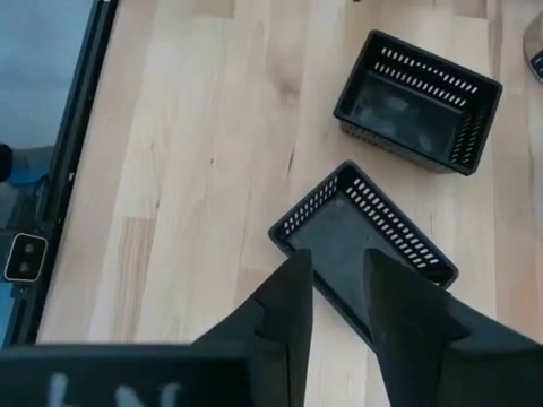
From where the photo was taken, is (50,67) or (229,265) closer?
(229,265)

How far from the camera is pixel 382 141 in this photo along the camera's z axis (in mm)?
389

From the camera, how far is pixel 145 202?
0.41 m

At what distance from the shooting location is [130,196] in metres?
0.42

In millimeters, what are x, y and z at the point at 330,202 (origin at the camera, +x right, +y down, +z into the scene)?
(67, -1, 410)

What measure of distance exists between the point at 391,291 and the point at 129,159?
0.40 metres

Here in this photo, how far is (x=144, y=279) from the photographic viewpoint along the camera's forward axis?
397 millimetres

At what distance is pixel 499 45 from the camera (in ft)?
1.49

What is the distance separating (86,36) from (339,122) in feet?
1.05

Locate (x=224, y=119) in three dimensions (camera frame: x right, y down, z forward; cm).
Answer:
(-5.4, -9.8, 43.5)

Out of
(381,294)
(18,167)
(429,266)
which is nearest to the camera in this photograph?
(381,294)

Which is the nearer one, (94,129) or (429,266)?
(429,266)

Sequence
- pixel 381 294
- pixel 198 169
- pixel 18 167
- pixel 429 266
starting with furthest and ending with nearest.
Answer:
1. pixel 18 167
2. pixel 198 169
3. pixel 429 266
4. pixel 381 294

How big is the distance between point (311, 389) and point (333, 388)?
0.02 meters

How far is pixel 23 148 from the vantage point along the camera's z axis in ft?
4.34

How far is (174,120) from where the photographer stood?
0.43 m

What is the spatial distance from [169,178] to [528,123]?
437mm

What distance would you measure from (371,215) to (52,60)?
144.8 cm

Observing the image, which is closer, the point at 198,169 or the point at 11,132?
the point at 198,169

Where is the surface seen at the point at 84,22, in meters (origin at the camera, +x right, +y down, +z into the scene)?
(-0.699, -0.681, 1.425)

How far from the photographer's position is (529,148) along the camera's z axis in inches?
16.67

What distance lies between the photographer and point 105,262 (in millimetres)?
401

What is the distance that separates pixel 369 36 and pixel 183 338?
0.38m
